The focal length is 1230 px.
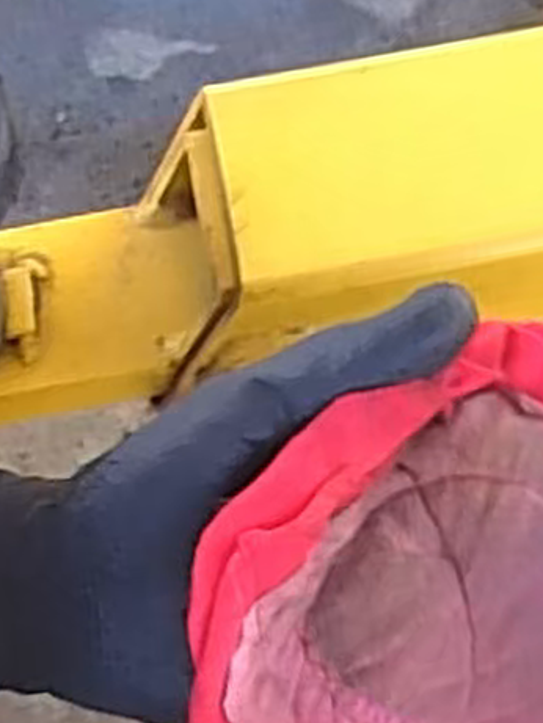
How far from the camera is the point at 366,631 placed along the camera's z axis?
0.321 metres

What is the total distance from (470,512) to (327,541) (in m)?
0.039

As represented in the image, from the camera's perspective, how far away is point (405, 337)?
1.012 ft

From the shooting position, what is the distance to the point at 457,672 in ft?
1.072

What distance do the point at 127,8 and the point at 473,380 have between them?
1.834 meters

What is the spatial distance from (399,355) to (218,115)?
0.696 ft

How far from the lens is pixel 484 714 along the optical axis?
32.7 centimetres

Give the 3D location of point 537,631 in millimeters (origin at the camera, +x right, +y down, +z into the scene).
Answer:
(70, 71, 320)

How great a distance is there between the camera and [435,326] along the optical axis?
1.011 feet

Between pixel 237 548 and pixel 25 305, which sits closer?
pixel 237 548

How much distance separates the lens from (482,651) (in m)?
0.326

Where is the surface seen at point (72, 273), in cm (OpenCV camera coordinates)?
(-8.5, -3.7, 53.0)

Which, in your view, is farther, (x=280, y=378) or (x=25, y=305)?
(x=25, y=305)

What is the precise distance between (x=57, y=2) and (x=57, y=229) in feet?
5.320

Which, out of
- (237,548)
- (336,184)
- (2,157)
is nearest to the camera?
(237,548)

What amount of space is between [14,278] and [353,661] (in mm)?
261

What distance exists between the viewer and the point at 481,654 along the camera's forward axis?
32.6 cm

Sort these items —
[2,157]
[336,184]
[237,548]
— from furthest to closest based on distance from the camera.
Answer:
1. [336,184]
2. [2,157]
3. [237,548]

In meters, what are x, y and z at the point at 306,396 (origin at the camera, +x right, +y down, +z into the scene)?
(0.009, 0.009, 0.312)

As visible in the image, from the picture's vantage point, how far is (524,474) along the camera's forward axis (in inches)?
12.90

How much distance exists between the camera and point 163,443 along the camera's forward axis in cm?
32.2

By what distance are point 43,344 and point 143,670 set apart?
206 mm

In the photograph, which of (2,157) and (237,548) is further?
(2,157)
